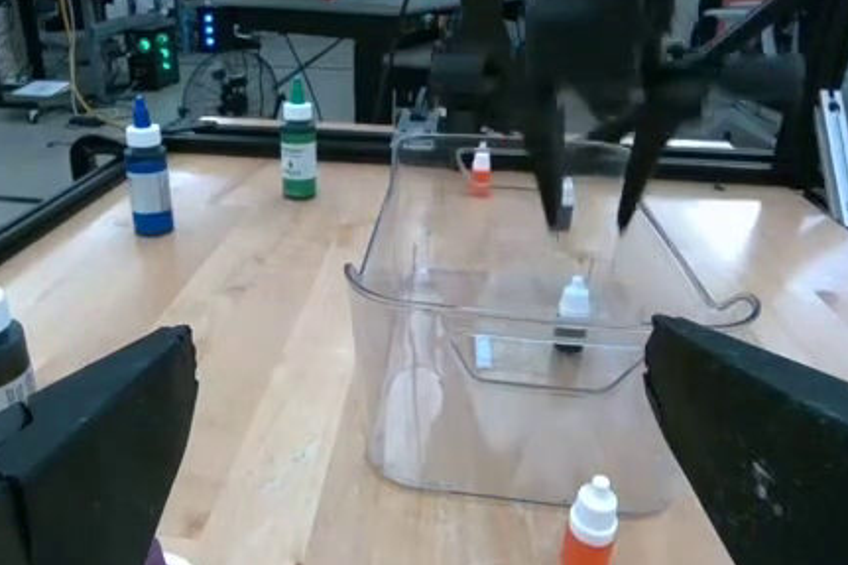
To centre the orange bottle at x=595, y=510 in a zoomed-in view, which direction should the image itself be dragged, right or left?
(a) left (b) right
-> (a) left
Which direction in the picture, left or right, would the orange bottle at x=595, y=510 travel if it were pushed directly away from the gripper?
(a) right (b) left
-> (a) right
